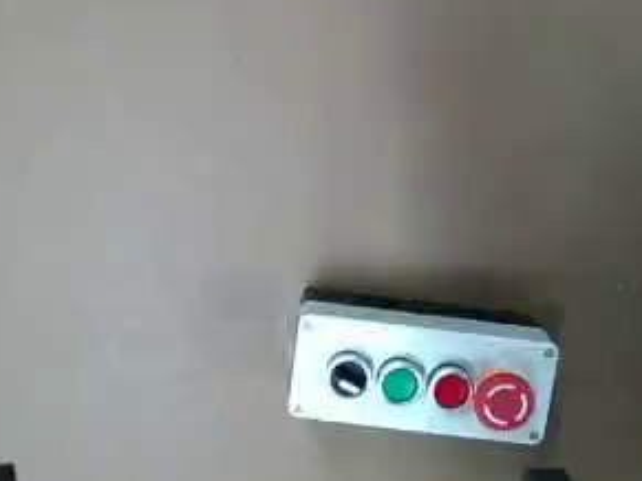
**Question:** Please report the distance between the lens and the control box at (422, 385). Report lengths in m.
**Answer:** 0.555 metres

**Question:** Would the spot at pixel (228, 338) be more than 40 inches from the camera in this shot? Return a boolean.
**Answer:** False

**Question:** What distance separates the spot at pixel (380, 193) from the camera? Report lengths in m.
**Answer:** 0.605 metres

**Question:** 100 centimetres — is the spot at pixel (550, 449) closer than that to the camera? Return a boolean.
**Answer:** True

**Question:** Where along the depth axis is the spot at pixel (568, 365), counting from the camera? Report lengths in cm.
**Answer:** 63.1 centimetres

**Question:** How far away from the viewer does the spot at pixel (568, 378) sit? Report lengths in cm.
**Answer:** 63.3 centimetres

